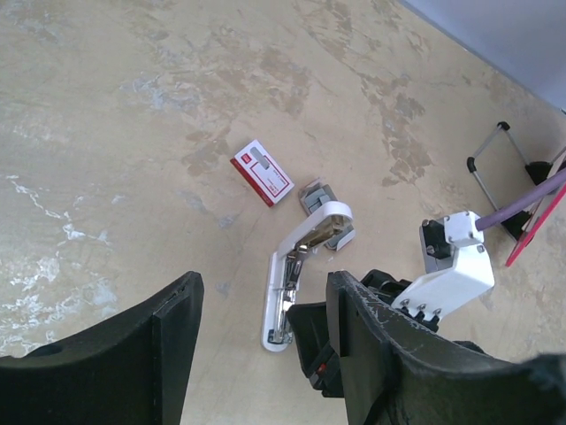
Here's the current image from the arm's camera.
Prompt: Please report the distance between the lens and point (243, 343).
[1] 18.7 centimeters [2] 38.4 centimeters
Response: [2]

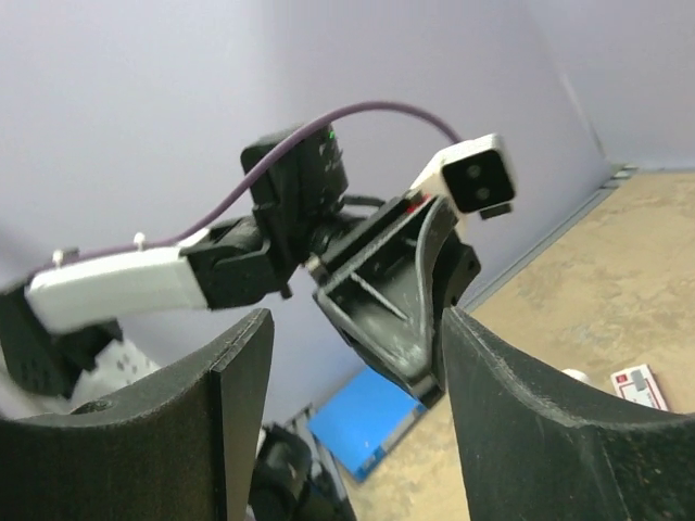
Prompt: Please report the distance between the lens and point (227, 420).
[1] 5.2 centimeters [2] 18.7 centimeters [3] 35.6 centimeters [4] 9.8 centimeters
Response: [4]

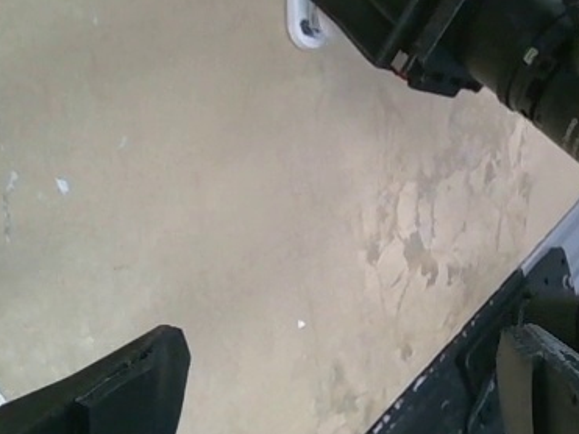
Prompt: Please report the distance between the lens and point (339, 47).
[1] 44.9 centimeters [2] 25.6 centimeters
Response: [1]

